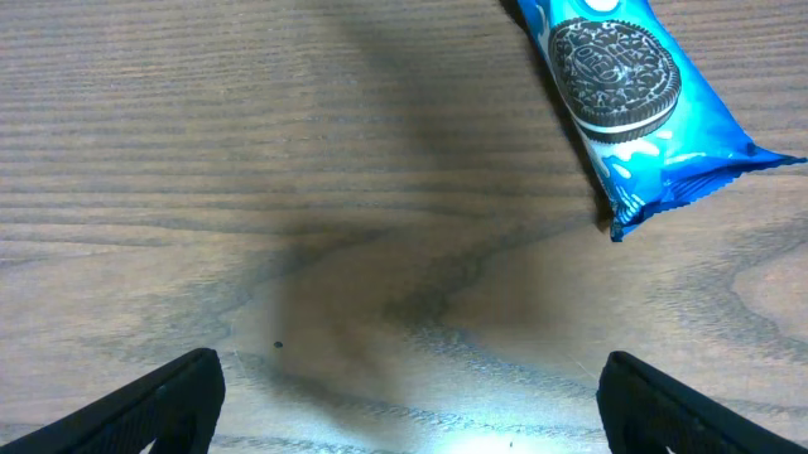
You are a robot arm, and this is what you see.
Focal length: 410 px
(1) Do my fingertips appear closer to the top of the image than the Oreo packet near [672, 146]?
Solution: No.
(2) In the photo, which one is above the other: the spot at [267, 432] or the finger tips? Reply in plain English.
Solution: In the photo, the finger tips are above the spot at [267, 432].
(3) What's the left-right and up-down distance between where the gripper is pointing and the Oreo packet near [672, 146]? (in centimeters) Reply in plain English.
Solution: You point straight at the Oreo packet near [672, 146] after moving 8.4 centimetres to the right and 3.9 centimetres up.
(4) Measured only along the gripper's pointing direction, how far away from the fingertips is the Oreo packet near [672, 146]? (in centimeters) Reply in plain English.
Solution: Ignoring sideways offset, the Oreo packet near [672, 146] is ahead of the fingertips along the approach axis by 5.6 centimetres.
